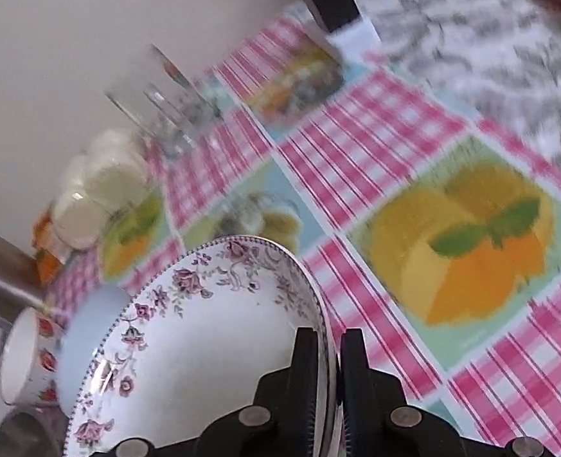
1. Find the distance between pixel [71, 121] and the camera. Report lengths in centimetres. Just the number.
56.3
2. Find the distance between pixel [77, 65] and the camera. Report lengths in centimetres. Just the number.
51.7
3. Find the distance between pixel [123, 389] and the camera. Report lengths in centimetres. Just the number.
20.4
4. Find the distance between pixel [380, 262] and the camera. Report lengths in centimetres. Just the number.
23.6
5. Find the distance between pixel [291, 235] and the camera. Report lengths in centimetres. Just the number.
29.0
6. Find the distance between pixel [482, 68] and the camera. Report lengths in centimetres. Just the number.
26.9
